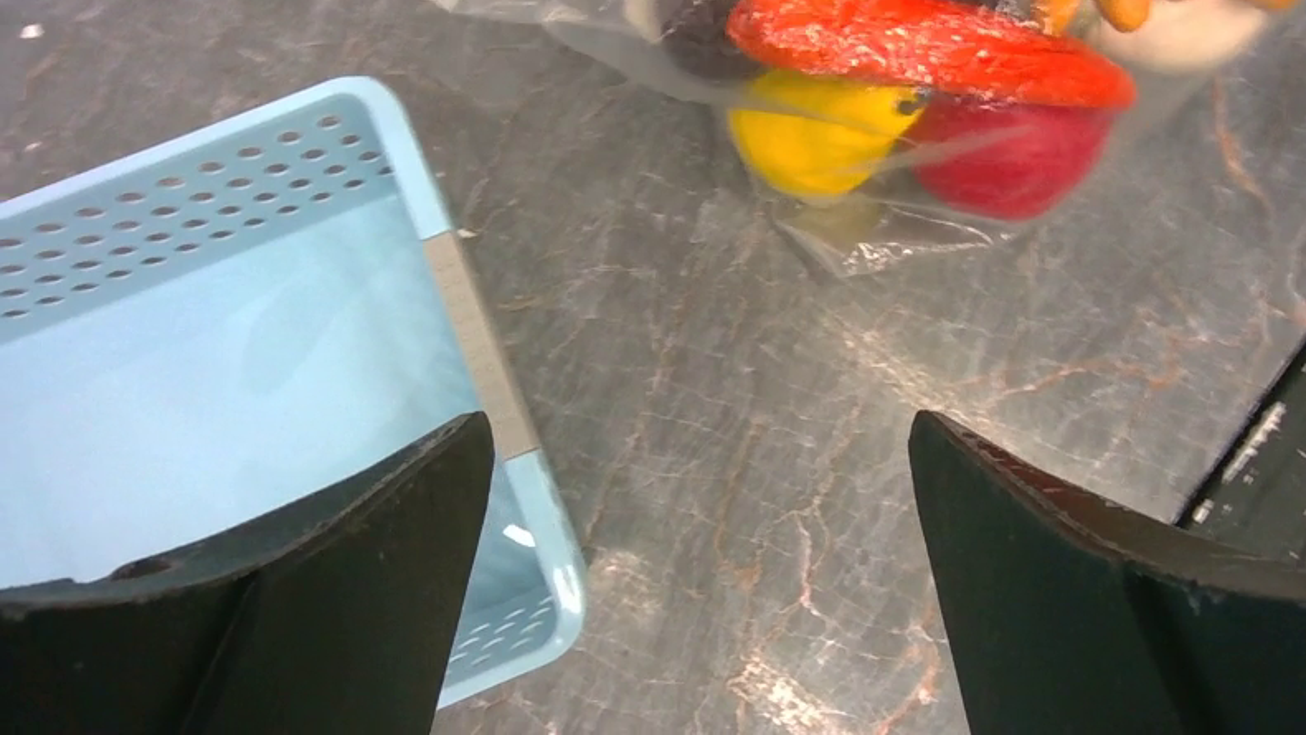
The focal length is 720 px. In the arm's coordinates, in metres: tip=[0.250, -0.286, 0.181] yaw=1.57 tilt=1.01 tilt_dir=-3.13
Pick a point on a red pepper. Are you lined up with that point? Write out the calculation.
Red pepper: pixel (829, 20)
Going straight down, the gripper lands at: (711, 432)
Error right in the picture ≈ 0.037 m
Error up in the picture ≈ 0.121 m
Picture right, in the arm's axes = (cos(yaw), sin(yaw)) = (cos(1.57), sin(1.57)) = (0.001, 1.000)
Picture up, in the arm's axes = (-sin(yaw), cos(yaw)) = (-1.000, 0.001)
Move = error right · picture right + error up · picture up = 0.037 · (0.001, 1.000) + 0.121 · (-1.000, 0.001) = (-0.121, 0.037) m
Target = tip + move = (0.250, -0.286) + (-0.121, 0.037) = (0.129, -0.249) m
Length of the move = √((-0.121)² + 0.037²) = 0.127 m
Lined up (within 0.02 m)? 0.127 ≥ 0.02, so no
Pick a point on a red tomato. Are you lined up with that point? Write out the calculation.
Red tomato: pixel (1004, 180)
Going straight down, the gripper lands at: (711, 432)
Error right in the picture ≈ 0.112 m
Error up in the picture ≈ 0.094 m
Picture right, in the arm's axes = (cos(yaw), sin(yaw)) = (cos(1.57), sin(1.57)) = (0.001, 1.000)
Picture up, in the arm's axes = (-sin(yaw), cos(yaw)) = (-1.000, 0.001)
Move = error right · picture right + error up · picture up = 0.112 · (0.001, 1.000) + 0.094 · (-1.000, 0.001) = (-0.094, 0.112) m
Target = tip + move = (0.250, -0.286) + (-0.094, 0.112) = (0.156, -0.174) m
Length of the move = √((-0.094)² + 0.112²) = 0.146 m
Lined up (within 0.02 m)? 0.146 ≥ 0.02, so no
